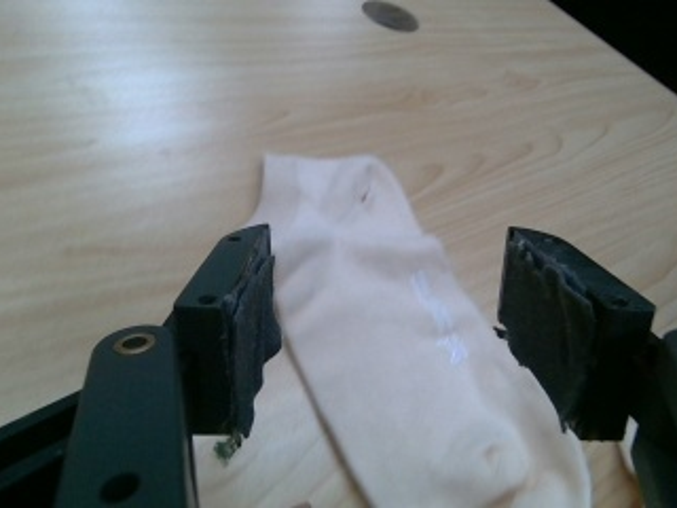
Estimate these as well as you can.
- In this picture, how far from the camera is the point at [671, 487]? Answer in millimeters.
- Relative to the camera, the point at [671, 487] sits at a depth of 61 millimeters.
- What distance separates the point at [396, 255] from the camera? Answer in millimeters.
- From where the picture was taken, the point at [396, 255] is about 212 millimeters away.
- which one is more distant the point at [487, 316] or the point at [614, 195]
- In this photo, of the point at [487, 316] and the point at [614, 195], the more distant one is the point at [614, 195].
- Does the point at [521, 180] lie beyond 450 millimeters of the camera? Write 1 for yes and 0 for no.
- 0
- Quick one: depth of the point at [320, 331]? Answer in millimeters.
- From the viewpoint of this photo, the point at [320, 331] is 176 millimeters away.
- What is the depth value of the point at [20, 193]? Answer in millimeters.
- The point at [20, 193] has a depth from the camera of 177 millimeters.
